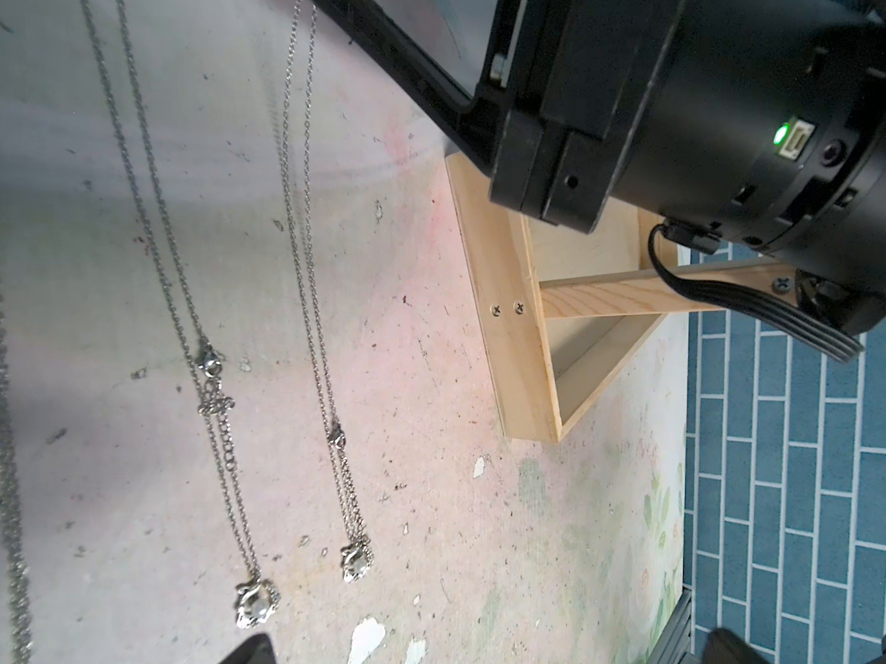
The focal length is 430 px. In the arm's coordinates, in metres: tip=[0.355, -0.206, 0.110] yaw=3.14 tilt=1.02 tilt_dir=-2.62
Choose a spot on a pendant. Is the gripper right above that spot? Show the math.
Pendant: at (255, 595)
Spot straight below the gripper: (259, 540)
Gap right in the image ≈ -0.002 m
Gap up in the image ≈ -0.018 m
Image right, in the arm's axes = (cos(yaw), sin(yaw)) = (cos(3.14), sin(3.14)) = (-1.000, 0.002)
Image up, in the arm's axes = (-sin(yaw), cos(yaw)) = (-0.002, -1.000)
Move = gap right × image right + gap up × image up = -0.002 × (-1.000, 0.002) + (-0.018) × (-0.002, -1.000) = (0.002, 0.018) m
Goal = tip + move = (0.355, -0.206) + (0.002, 0.018) = (0.357, -0.188) m
Distance to move = √(0.002² + 0.018²) = 0.018 m
Lined up (within 0.02 m)? 0.018 < 0.02, so yes
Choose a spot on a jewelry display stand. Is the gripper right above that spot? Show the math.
Jewelry display stand: at (574, 299)
Spot straight below the gripper: (259, 540)
Gap right in the image ≈ 0.128 m
Gap up in the image ≈ 0.088 m
Image right, in the arm's axes = (cos(yaw), sin(yaw)) = (cos(3.14), sin(3.14)) = (-1.000, 0.002)
Image up, in the arm's axes = (-sin(yaw), cos(yaw)) = (-0.002, -1.000)
Move = gap right × image right + gap up × image up = 0.128 × (-1.000, 0.002) + 0.088 × (-0.002, -1.000) = (-0.128, -0.088) m
Goal = tip + move = (0.355, -0.206) + (-0.128, -0.088) = (0.227, -0.294) m
Distance to move = √((-0.128)² + (-0.088)²) = 0.155 m
Lined up (within 0.02 m)? 0.155 ≥ 0.02, so no
